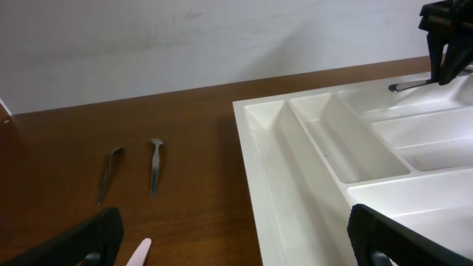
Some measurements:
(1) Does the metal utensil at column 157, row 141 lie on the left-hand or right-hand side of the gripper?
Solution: Left
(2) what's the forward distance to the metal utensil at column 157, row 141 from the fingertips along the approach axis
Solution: 30.7cm
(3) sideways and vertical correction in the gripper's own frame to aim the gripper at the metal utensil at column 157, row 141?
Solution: 14.4cm to the left and 12.9cm down
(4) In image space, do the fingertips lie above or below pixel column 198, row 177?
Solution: Below
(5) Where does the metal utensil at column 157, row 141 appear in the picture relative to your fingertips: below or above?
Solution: Above
